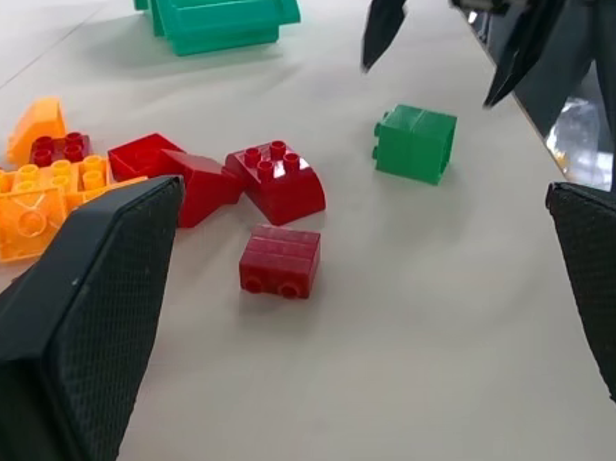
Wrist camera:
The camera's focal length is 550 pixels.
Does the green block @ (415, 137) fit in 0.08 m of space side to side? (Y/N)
Y
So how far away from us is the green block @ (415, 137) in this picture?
Roughly 30.5 cm from the viewpoint.
